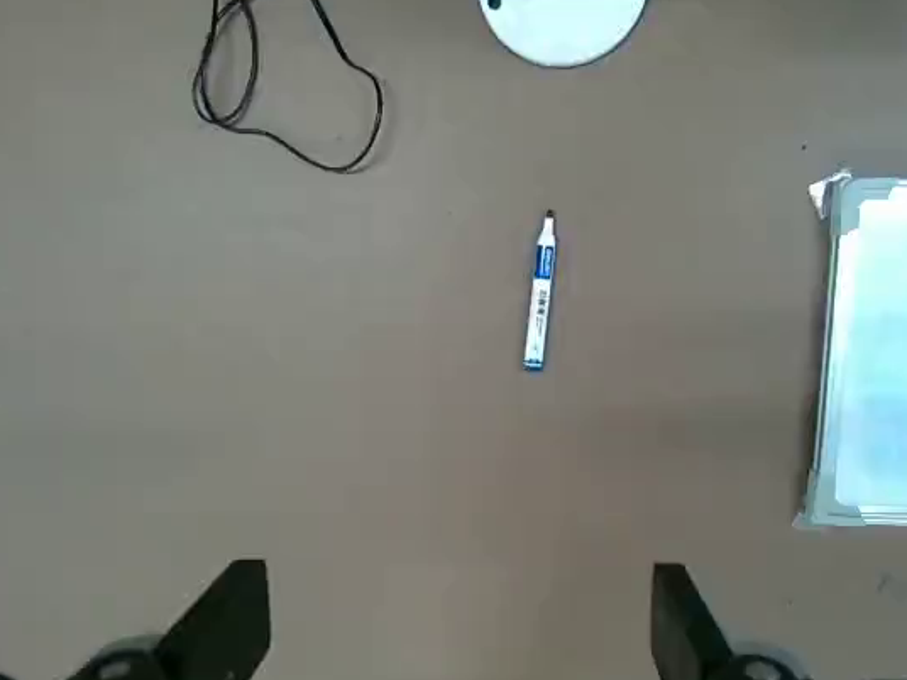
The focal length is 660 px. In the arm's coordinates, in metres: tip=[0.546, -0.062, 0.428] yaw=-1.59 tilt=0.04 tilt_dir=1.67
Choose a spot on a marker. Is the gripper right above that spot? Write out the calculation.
Marker: pixel (547, 241)
Where the gripper would land: (517, 353)
Error right in the picture: about 0.026 m
Error up in the picture: about 0.098 m
Picture right, in the arm's axes = (cos(yaw), sin(yaw)) = (cos(-1.59), sin(-1.59)) = (-0.019, -1.000)
Picture up, in the arm's axes = (-sin(yaw), cos(yaw)) = (1.000, -0.019)
Move = error right * picture right + error up * picture up = 0.026 * (-0.019, -1.000) + 0.098 * (1.000, -0.019) = (0.098, -0.028) m
Goal = tip + move = (0.546, -0.062) + (0.098, -0.028) = (0.644, -0.090) m
Distance to move = sqrt(0.098^2 + (-0.028)^2) = 0.102 m
Lined up (within 0.02 m)? 0.102 >= 0.02, so no
